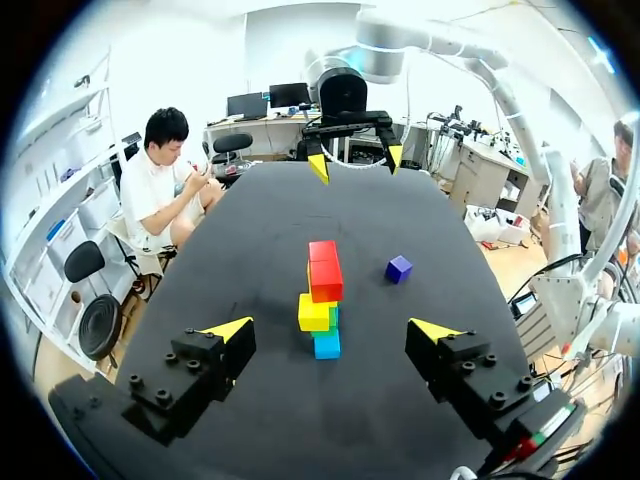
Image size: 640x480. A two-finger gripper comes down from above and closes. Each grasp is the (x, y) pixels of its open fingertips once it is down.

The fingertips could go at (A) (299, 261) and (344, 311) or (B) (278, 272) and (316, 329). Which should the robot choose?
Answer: A

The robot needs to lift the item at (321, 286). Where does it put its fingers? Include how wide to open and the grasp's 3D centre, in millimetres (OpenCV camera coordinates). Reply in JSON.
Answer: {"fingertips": [[300, 286], [348, 286]], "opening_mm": 53, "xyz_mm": [-6, 46, 225]}

